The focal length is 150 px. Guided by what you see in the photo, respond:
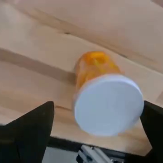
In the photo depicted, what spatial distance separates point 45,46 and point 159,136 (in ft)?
0.370

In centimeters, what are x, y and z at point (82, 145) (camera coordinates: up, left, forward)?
(-9.3, -0.2, 21.3)

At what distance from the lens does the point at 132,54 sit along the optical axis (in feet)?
0.475

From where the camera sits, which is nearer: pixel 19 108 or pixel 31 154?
pixel 31 154

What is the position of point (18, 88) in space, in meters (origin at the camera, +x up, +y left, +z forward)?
(-0.007, 0.066, 0.157)

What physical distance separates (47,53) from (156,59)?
110 mm

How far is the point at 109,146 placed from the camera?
0.721ft

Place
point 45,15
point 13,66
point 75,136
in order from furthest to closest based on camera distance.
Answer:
point 75,136 → point 13,66 → point 45,15

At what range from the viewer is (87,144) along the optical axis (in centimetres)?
21.4

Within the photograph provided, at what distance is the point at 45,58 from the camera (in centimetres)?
14.1

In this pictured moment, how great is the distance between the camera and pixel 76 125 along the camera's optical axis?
7.56 inches

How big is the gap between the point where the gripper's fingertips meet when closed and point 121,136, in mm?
127

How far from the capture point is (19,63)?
142 millimetres

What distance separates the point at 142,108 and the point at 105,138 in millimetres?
133

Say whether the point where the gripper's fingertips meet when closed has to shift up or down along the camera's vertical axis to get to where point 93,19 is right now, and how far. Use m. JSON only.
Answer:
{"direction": "up", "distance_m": 0.072}

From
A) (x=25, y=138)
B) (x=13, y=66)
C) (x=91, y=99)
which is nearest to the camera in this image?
(x=25, y=138)

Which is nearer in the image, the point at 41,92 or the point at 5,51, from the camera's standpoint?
the point at 5,51

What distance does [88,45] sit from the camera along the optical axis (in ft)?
0.451

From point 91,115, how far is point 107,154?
0.559 feet

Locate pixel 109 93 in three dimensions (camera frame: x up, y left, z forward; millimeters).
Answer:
(-7, -17, 85)

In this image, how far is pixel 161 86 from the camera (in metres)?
0.168

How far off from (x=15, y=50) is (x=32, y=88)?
0.143ft

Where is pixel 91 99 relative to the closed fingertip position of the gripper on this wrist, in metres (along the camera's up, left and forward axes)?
(0.008, 0.007, -0.023)

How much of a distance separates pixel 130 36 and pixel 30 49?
0.094m

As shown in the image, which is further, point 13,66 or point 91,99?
point 13,66

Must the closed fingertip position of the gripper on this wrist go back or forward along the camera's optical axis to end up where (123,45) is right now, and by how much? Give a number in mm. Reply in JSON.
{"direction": "forward", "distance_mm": 31}

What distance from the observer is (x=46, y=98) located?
0.165 metres
